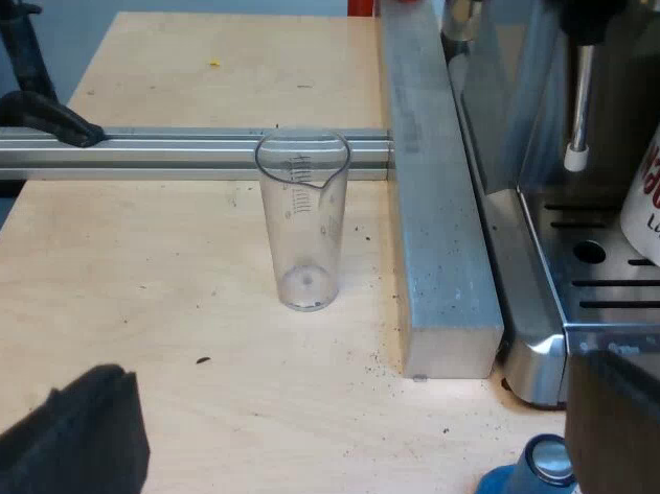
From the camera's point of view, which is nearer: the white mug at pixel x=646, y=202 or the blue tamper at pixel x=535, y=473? The blue tamper.
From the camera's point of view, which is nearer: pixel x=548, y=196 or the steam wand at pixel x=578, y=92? The steam wand at pixel x=578, y=92.
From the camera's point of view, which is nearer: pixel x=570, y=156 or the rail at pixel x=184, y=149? Pixel x=570, y=156.
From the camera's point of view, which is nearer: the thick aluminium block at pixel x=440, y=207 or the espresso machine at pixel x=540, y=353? The espresso machine.
